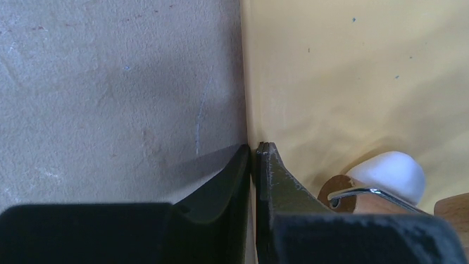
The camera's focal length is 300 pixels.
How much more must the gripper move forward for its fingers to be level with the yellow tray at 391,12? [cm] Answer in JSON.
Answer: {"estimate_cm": 6.2}
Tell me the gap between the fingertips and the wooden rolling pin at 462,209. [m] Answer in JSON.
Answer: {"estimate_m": 0.099}
